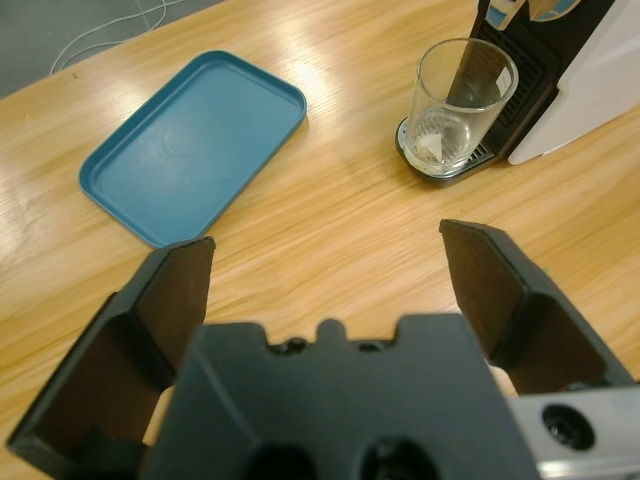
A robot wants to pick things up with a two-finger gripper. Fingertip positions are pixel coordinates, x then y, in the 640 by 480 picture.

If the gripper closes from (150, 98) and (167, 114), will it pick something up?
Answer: Yes

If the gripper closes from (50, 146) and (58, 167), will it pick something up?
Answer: No

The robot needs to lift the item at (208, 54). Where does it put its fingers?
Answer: [[156, 85], [181, 104]]

